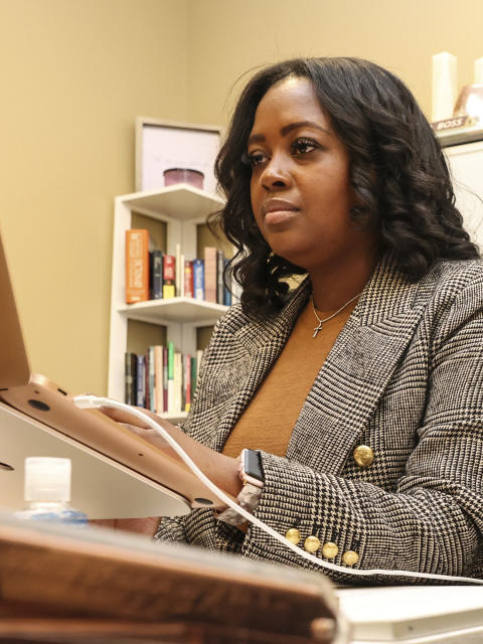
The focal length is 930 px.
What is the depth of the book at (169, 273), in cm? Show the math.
Opposite edges: (169, 254), (169, 298)
Physical size ~ 17.0 cm
Apparent size = 298 - 254 = 44 px
Distance = focal length * physical size / apparent size = 930 * 17.0 / 44 = 359.3 cm
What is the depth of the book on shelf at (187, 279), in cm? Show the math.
Opposite edges: (188, 260), (188, 297)
Physical size ~ 14.5 cm
Apparent size = 297 - 260 = 37 px
Distance = focal length * physical size / apparent size = 930 * 14.5 / 37 = 364.5 cm
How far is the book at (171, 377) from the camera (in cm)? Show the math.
Opposite edges: (172, 343), (171, 413)
Physical size ~ 26.7 cm
Apparent size = sqrt((172 - 171)**2 + (413 - 343)**2) = 70 px
Distance = focal length * physical size / apparent size = 930 * 26.7 / 70 = 354.7 cm
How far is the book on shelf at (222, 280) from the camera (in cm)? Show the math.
Opposite edges: (222, 250), (222, 304)
Physical size ~ 21.0 cm
Apparent size = 304 - 250 = 54 px
Distance = focal length * physical size / apparent size = 930 * 21.0 / 54 = 361.7 cm
